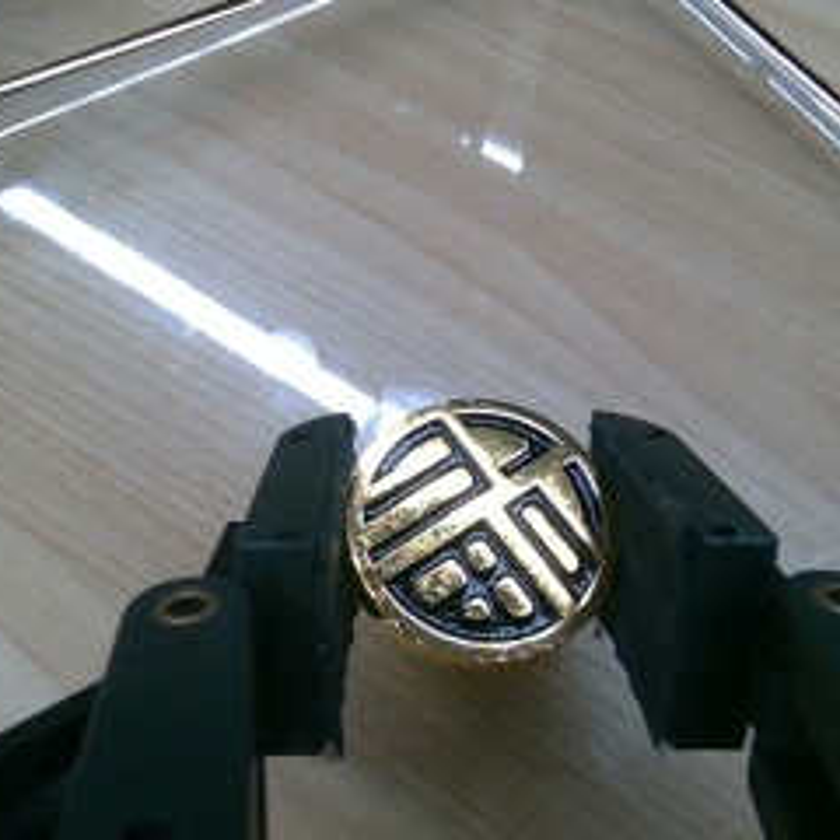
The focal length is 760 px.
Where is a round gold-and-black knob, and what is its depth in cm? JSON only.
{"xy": [481, 530], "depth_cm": 8.2}
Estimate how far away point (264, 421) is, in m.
0.135
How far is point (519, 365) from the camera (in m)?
0.141
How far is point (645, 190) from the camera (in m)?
0.160
